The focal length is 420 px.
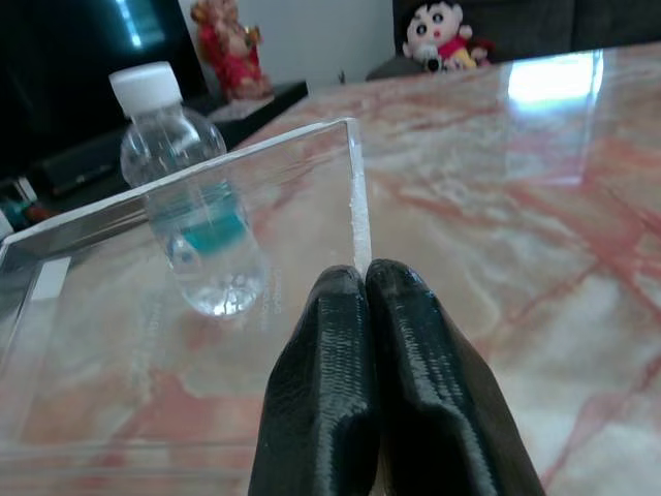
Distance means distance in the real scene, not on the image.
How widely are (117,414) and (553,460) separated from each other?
20.2 centimetres

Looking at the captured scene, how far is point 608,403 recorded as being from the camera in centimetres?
16.3

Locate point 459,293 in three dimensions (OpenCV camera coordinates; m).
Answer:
(0.070, 0.028, 0.233)

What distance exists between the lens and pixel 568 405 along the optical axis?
16.5 centimetres

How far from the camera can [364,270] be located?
0.100 metres

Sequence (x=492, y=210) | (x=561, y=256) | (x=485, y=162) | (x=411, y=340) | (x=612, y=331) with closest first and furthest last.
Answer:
(x=411, y=340)
(x=612, y=331)
(x=561, y=256)
(x=492, y=210)
(x=485, y=162)

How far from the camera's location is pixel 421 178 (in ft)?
1.230

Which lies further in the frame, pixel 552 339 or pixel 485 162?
pixel 485 162

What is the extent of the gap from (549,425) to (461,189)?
0.216 meters

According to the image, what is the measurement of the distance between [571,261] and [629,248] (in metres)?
0.035

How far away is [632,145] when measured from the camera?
0.355 m

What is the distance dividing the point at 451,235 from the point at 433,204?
50 millimetres

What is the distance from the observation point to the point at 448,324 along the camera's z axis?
6.9cm

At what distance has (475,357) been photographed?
6.7 centimetres

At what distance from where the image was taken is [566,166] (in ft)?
1.124

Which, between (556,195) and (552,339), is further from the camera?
(556,195)

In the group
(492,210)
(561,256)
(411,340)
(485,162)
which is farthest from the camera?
(485,162)

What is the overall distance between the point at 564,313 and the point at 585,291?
2.2cm

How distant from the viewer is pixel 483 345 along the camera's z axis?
0.651 ft

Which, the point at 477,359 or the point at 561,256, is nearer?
the point at 477,359

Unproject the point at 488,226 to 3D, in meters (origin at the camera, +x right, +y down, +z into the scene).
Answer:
(0.106, -0.012, 0.286)

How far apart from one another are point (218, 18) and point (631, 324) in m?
1.840

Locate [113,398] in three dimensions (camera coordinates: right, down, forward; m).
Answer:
(-0.118, 0.083, 0.224)
